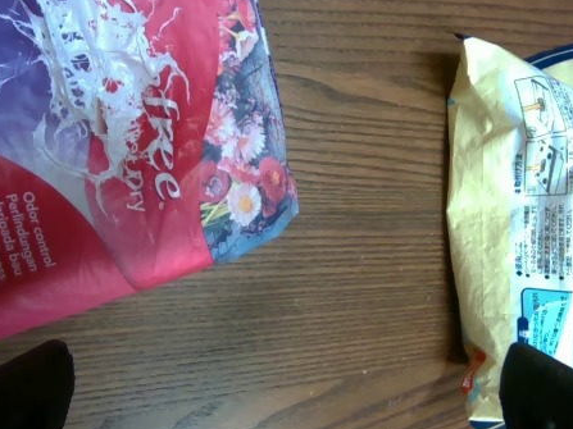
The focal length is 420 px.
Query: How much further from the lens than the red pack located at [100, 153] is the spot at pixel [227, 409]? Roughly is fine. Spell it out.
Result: eight centimetres
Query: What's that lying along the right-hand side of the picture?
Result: A crinkled yellow packet
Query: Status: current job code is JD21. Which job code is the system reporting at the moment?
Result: The current job code is JD21.
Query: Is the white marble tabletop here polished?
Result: It's not marble; it's brown wood grain
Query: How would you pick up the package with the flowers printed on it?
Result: Pinch it gently by a clean edge, keeping clear of the white stringy patch on its front.
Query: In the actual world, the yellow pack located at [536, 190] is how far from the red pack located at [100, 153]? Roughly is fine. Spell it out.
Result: twenty-one centimetres
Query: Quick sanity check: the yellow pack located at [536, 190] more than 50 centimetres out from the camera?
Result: nope
